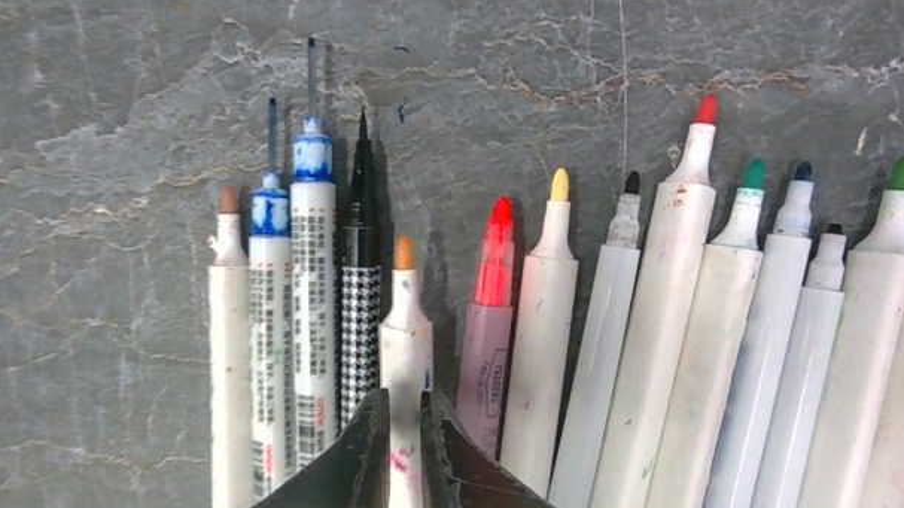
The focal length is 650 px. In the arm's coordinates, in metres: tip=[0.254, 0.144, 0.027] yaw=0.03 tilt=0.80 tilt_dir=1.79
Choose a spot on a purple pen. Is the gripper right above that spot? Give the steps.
Purple pen: pixel (487, 321)
Going straight down, the gripper lands at: (405, 403)
Gap right in the picture ≈ 0.019 m
Gap up in the picture ≈ 0.018 m
Picture right, in the arm's axes = (cos(yaw), sin(yaw)) = (cos(0.03), sin(0.03)) = (1.000, 0.030)
Picture up, in the arm's axes = (-sin(yaw), cos(yaw)) = (-0.030, 1.000)
Move = gap right × picture right + gap up × picture up = 0.019 × (1.000, 0.030) + 0.018 × (-0.030, 1.000) = (0.018, 0.019) m
Target = tip + move = (0.254, 0.144) + (0.018, 0.019) = (0.272, 0.163) m
Length of the move = √(0.018² + 0.019²) = 0.026 m
Lined up (within 0.02 m)? 0.026 ≥ 0.02, so no
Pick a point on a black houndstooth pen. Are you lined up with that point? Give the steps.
Black houndstooth pen: pixel (361, 228)
Going straight down, the gripper lands at: (405, 403)
Gap right in the picture ≈ -0.014 m
Gap up in the picture ≈ 0.041 m
Picture right, in the arm's axes = (cos(yaw), sin(yaw)) = (cos(0.03), sin(0.03)) = (1.000, 0.030)
Picture up, in the arm's axes = (-sin(yaw), cos(yaw)) = (-0.030, 1.000)
Move = gap right × picture right + gap up × picture up = -0.014 × (1.000, 0.030) + 0.041 × (-0.030, 1.000) = (-0.015, 0.041) m
Target = tip + move = (0.254, 0.144) + (-0.015, 0.041) = (0.239, 0.185) m
Length of the move = √((-0.015)² + 0.041²) = 0.044 m
Lined up (within 0.02 m)? 0.044 ≥ 0.02, so no
